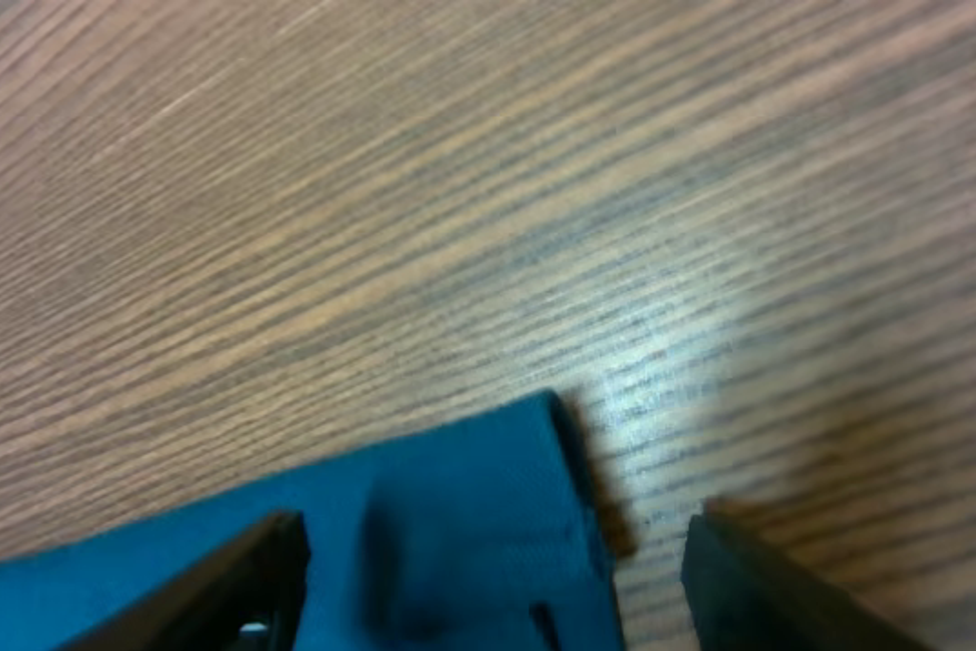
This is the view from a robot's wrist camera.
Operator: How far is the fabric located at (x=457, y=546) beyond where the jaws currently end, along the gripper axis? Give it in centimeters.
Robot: Around 1.5 cm to go.
